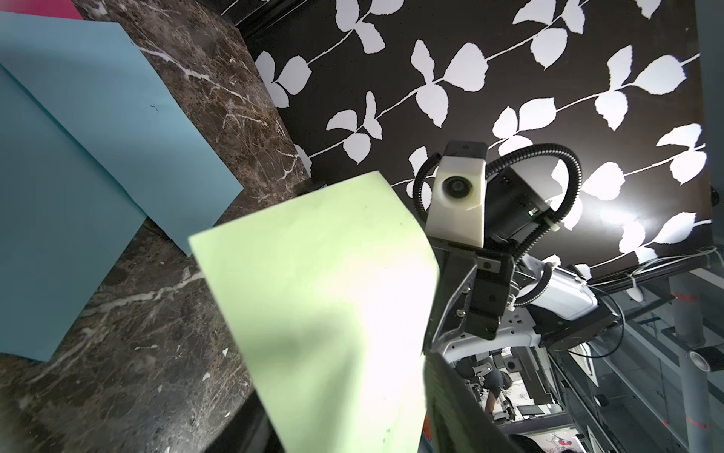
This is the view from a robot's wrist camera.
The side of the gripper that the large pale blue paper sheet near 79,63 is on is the left.
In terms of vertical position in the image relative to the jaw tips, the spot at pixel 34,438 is further down.
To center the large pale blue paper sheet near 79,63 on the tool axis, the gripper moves 9.8 in left and 4.0 in up.
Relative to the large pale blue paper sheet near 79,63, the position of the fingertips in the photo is lower.
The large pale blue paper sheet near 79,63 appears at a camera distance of 9.0 in.
